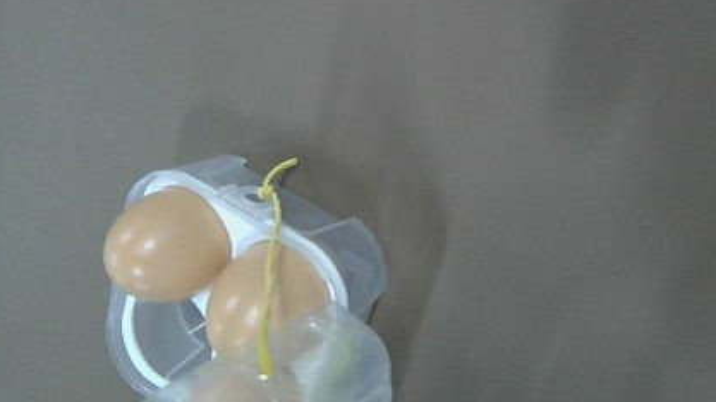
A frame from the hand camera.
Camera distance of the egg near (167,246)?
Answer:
~283 mm
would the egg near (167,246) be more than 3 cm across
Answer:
yep
